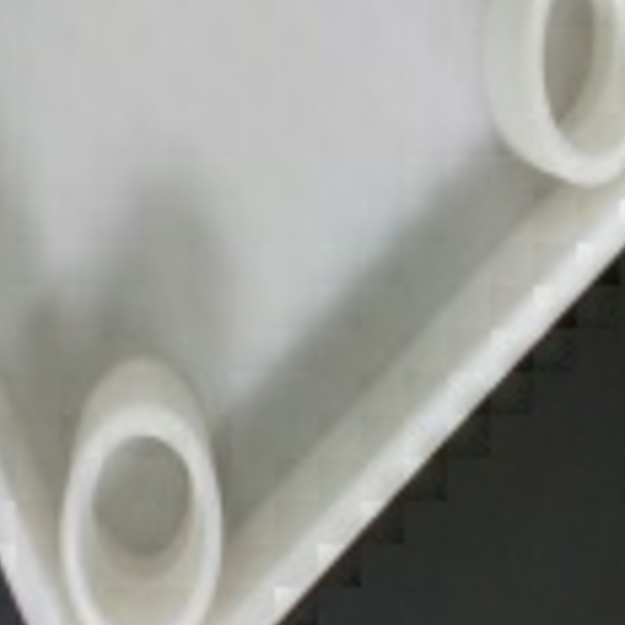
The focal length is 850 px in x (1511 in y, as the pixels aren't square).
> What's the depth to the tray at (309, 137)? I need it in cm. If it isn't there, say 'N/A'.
About 20.2 cm.
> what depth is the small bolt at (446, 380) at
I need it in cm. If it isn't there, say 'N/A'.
N/A
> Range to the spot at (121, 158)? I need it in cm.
I'd estimate 19.5 cm.
